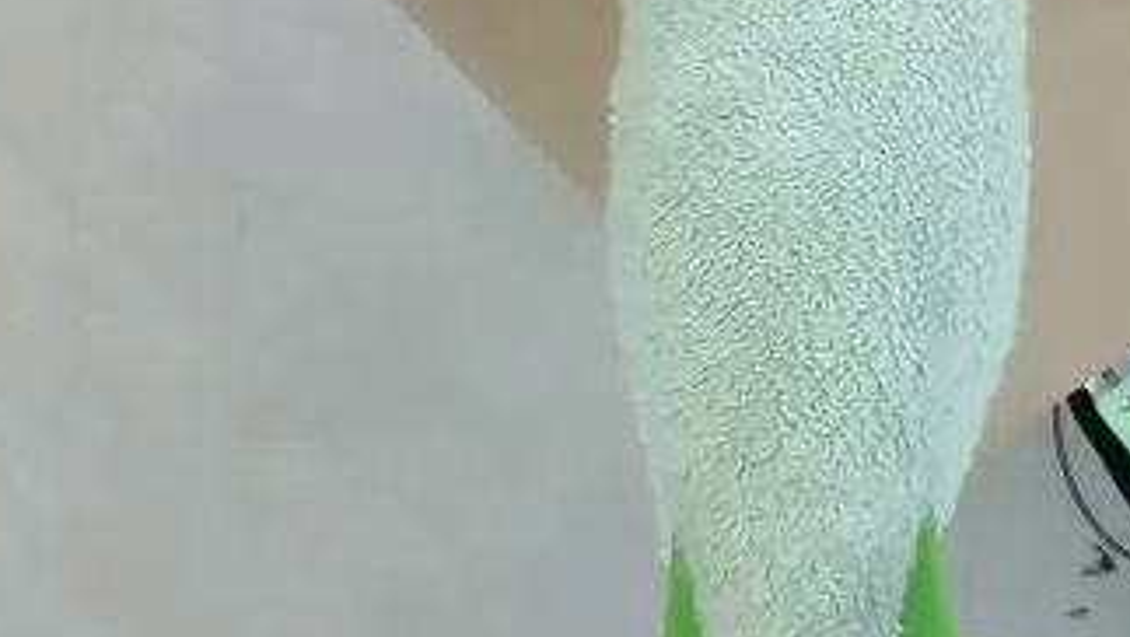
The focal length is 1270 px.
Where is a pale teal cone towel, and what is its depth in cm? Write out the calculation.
Location: (823, 117)
Edges: (610, 220), (1026, 220)
Apparent span = 1026 − 610 = 416 px
True span ≈ 5.0 cm
Distance from the camera = focal length × true span ÷ apparent span = 1270 × 5.0 ÷ 416 = 15.3 cm
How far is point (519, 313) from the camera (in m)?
1.529
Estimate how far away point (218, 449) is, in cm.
165.1
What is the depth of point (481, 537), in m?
1.699
